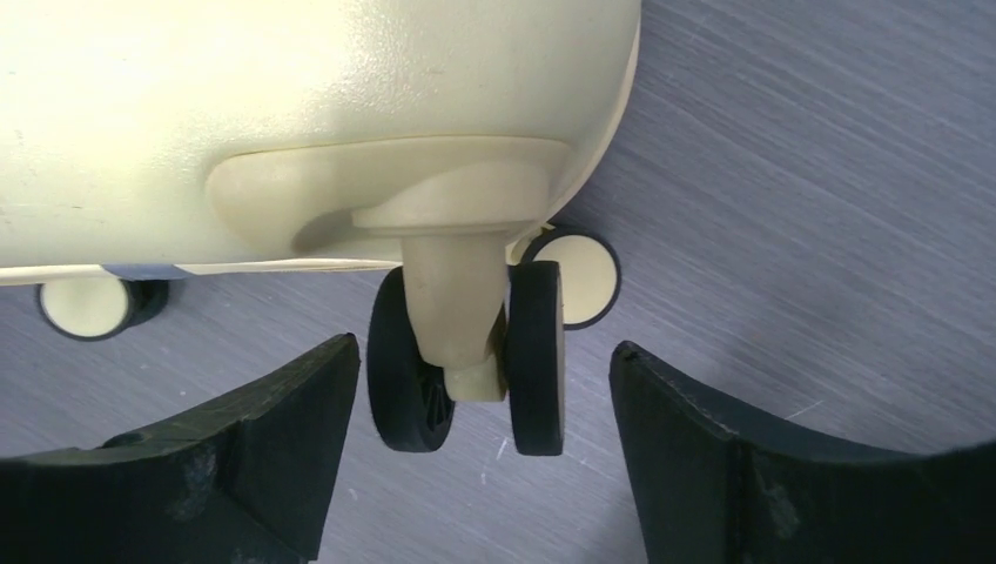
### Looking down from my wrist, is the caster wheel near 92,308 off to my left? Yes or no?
Yes

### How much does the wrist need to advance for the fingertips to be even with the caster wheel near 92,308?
103 millimeters

